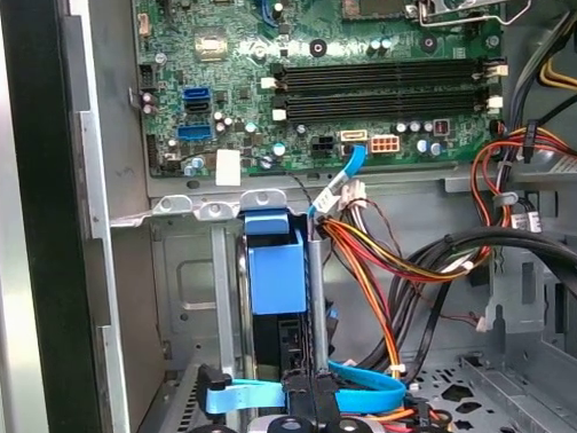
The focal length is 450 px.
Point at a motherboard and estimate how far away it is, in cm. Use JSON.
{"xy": [290, 57], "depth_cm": 30.9}
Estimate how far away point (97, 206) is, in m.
0.16
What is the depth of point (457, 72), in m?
0.31
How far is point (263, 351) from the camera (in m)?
0.18
